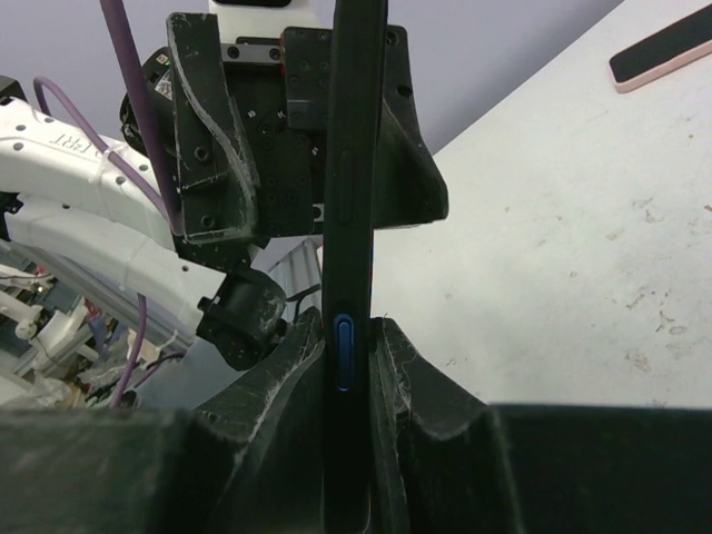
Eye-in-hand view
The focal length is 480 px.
The surface at [335, 495] sits 12.0 centimetres from the camera.
Between the surface at [505, 319] and the surface at [142, 497], the distance is 42.3 centimetres.
A straight line from the surface at [575, 274] to the surface at [32, 229] would be 48.2 centimetres long.
